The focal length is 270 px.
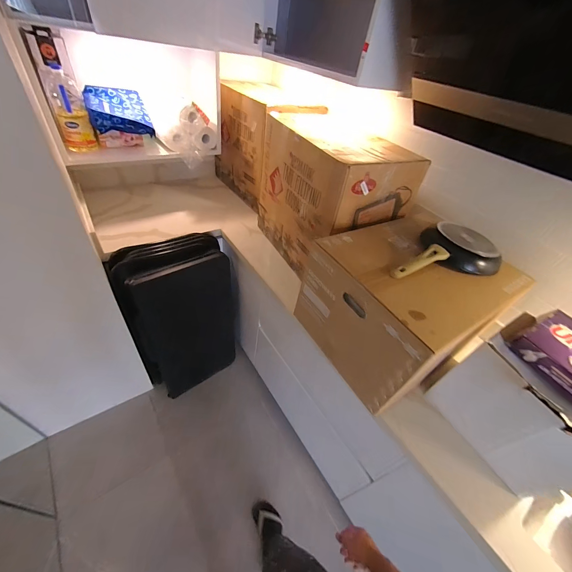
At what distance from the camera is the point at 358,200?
2.738 feet

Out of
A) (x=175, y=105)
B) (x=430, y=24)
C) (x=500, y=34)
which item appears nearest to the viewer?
(x=500, y=34)

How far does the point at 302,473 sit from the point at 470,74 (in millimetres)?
1892

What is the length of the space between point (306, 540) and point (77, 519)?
3.034 feet

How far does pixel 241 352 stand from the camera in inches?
64.25

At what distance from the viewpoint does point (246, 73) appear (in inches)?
58.39

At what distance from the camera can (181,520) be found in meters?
1.12

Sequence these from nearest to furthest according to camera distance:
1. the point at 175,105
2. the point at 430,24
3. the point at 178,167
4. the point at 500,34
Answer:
the point at 500,34
the point at 430,24
the point at 175,105
the point at 178,167

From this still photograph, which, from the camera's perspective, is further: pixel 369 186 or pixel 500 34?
pixel 500 34

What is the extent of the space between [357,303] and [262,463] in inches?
44.00

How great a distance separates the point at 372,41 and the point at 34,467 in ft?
6.28

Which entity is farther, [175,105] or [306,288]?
[175,105]

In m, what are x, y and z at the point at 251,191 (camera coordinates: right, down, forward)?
(-0.189, -0.517, 1.449)

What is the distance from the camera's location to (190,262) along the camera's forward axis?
3.825ft

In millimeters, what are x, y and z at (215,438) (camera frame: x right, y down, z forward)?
(-359, 772, 1347)

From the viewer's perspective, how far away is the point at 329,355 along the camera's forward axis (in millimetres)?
859

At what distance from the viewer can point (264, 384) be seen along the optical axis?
5.073ft

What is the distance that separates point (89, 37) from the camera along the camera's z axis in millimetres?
1011

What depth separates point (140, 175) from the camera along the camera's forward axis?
57.31 inches

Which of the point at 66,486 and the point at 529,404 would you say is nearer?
the point at 529,404

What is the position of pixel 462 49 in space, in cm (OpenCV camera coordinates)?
(69.4, -93.2, 104.7)

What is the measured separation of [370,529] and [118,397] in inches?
50.23

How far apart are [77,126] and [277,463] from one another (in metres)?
1.74
